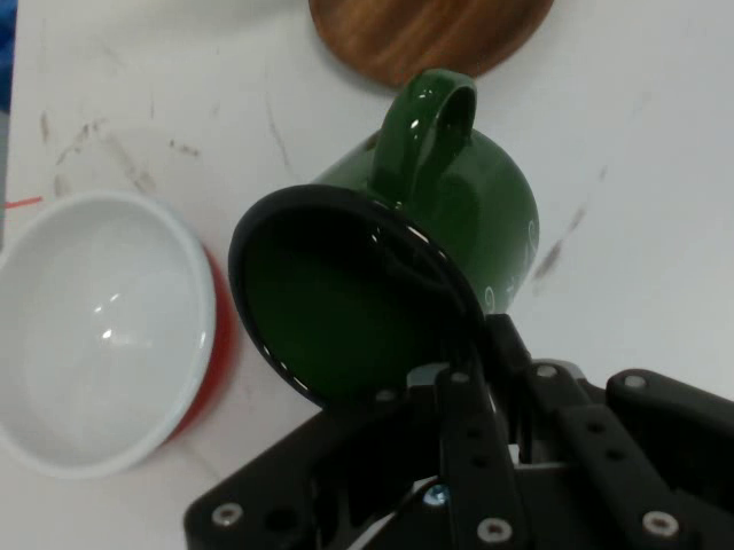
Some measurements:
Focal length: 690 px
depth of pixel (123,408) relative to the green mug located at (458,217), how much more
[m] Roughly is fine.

Approximately 0.19 m.

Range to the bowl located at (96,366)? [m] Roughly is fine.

Approximately 0.40 m.

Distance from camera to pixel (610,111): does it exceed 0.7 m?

No.

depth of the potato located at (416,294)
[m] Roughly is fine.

Not in this picture.

